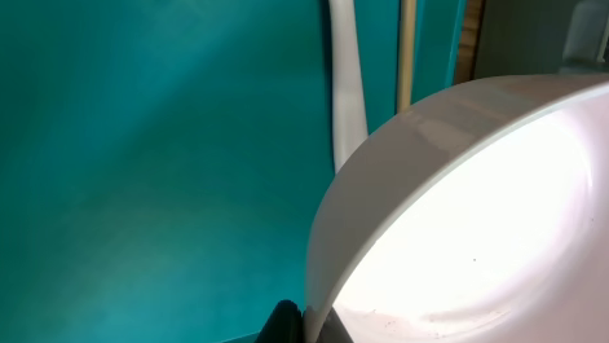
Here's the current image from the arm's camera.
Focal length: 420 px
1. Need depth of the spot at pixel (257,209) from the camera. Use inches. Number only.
9.0
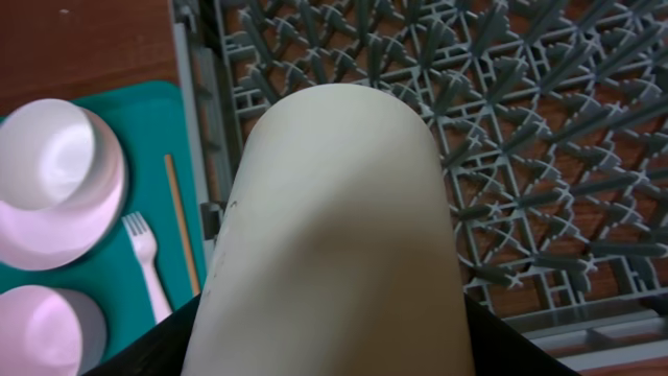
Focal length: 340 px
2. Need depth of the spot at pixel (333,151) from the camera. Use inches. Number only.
3.2
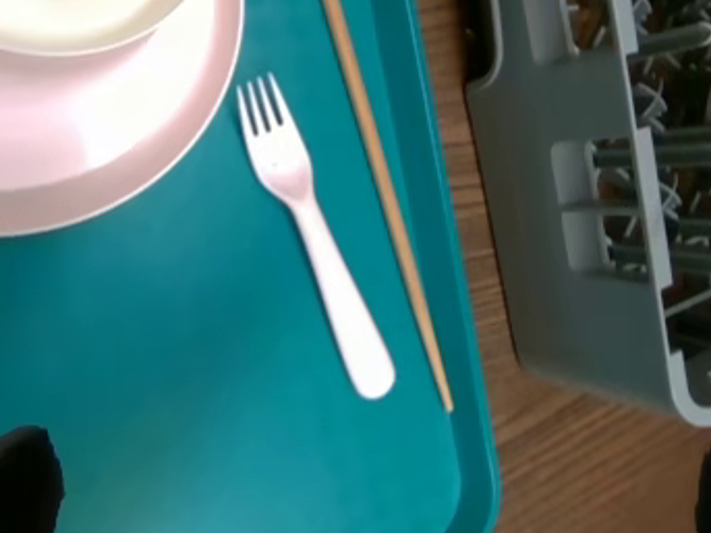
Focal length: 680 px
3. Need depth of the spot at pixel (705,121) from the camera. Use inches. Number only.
14.1
